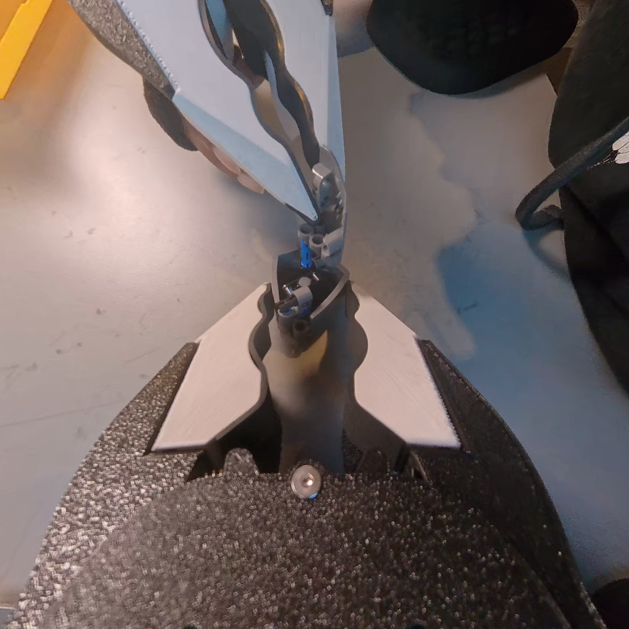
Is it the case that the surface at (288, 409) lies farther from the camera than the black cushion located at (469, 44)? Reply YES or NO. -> NO.
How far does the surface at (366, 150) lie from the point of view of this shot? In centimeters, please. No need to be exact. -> 20 cm.
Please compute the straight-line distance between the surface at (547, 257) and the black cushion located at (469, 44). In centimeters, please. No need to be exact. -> 18 cm.
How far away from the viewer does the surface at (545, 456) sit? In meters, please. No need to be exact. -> 0.14 m.
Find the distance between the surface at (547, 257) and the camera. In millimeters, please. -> 179 mm.
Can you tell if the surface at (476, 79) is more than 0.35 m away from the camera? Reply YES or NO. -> NO.
